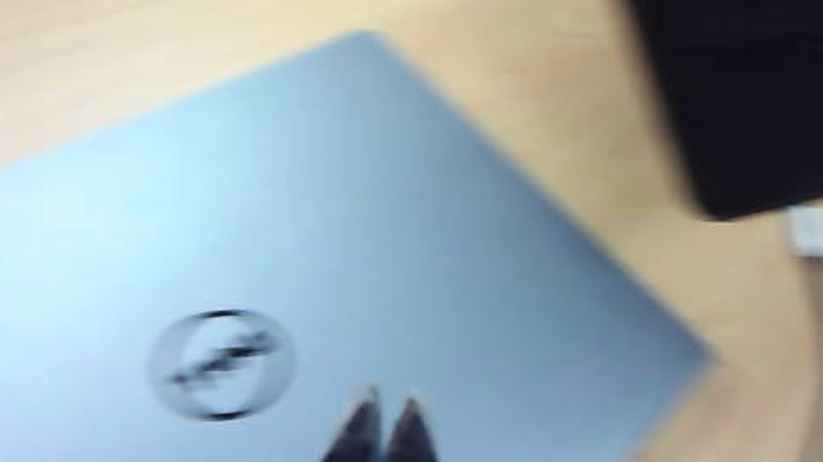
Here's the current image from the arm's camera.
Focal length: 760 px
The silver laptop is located 222 mm from the end effector's fingertips.
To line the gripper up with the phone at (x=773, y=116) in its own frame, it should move 119 mm right and 51 mm down.
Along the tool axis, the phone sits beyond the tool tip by 176 mm.
